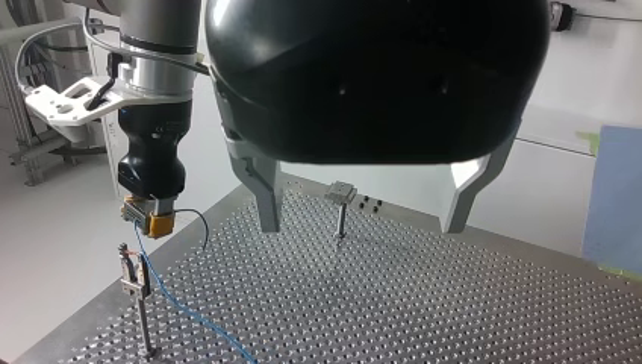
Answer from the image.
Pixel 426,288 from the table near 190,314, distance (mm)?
They're about 365 millimeters apart.
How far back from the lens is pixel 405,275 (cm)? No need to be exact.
About 77 centimeters.
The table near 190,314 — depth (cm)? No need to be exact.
65 centimeters.
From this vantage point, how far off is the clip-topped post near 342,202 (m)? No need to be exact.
About 0.82 meters from the camera.
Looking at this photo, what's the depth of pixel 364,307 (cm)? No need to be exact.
It's 69 centimeters away.
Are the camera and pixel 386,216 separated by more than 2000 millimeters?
no
